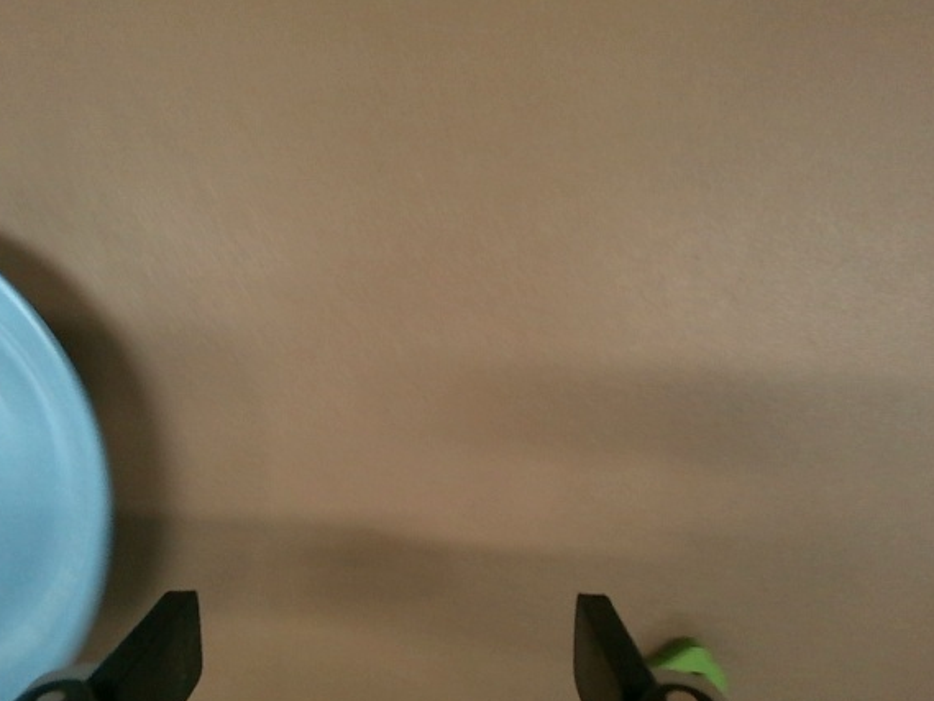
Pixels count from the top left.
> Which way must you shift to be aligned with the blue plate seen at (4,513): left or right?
left
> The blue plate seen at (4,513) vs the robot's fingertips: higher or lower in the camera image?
higher
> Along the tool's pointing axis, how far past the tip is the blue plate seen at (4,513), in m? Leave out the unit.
0.06
